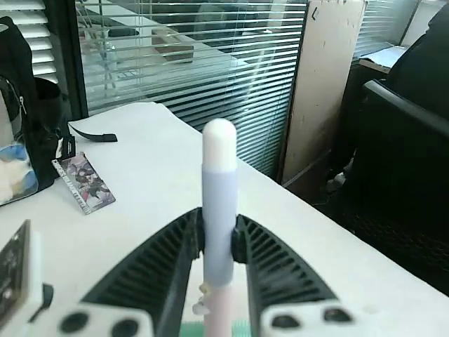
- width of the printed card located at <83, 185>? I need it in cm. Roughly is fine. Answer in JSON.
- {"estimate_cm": 4}
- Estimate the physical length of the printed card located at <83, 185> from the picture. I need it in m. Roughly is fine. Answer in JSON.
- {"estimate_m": 0.08}
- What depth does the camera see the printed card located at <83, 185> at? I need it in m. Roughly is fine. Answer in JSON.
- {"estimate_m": 0.42}
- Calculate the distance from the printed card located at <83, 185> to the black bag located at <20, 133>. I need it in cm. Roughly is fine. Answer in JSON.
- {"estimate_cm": 10}
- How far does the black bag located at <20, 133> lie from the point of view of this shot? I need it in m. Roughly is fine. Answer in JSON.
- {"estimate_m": 0.38}
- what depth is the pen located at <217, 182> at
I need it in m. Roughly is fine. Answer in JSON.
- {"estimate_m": 0.12}
